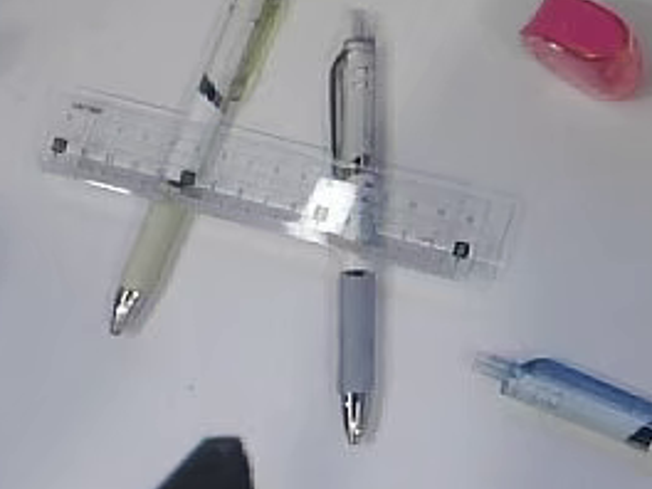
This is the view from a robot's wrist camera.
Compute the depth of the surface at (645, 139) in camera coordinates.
391 mm
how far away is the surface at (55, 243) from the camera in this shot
446 mm
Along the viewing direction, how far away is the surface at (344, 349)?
397 mm
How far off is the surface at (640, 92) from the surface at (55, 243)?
212 mm
